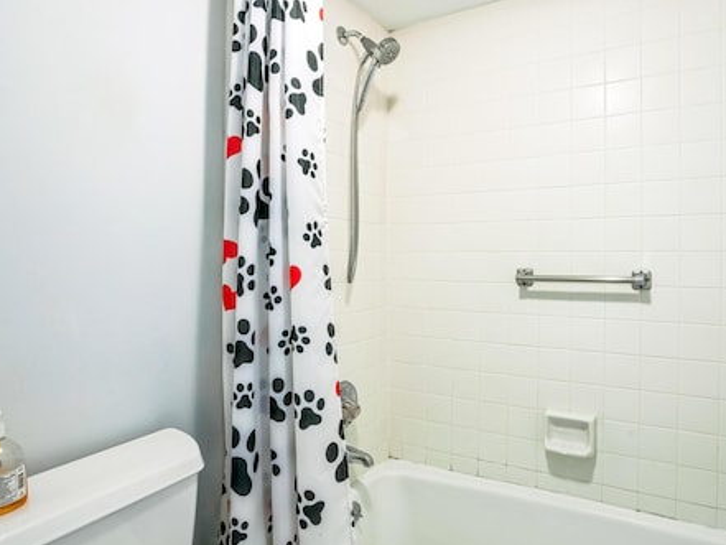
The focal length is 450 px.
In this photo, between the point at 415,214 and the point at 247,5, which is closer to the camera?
the point at 247,5

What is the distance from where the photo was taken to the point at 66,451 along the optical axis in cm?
100

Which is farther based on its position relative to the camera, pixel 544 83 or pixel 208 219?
pixel 544 83

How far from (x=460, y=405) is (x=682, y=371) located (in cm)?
80

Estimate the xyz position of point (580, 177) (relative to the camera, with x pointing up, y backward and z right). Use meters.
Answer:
(0.34, -1.46, 0.76)

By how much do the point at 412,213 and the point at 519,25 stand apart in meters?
0.82

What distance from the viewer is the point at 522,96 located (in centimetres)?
157

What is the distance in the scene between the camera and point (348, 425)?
173 centimetres

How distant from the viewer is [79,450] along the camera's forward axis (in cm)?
102

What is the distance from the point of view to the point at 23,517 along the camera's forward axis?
77 cm

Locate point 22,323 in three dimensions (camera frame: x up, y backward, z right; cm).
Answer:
(-9, -94, -63)

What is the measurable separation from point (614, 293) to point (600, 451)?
21.6 inches

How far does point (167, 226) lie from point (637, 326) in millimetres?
1426

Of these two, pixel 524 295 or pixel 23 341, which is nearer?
pixel 23 341

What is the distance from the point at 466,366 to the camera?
1.74 metres

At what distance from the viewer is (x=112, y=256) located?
1.06m

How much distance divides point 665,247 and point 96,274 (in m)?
1.56

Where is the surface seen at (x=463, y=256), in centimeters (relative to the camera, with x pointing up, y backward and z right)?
(7, -173, 41)

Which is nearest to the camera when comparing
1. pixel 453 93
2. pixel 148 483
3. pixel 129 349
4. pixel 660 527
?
pixel 148 483

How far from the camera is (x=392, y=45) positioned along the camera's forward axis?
1.61 meters

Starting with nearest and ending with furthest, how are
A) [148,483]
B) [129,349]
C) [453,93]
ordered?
1. [148,483]
2. [129,349]
3. [453,93]

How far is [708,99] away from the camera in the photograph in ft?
4.05

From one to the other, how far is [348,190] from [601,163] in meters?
0.92
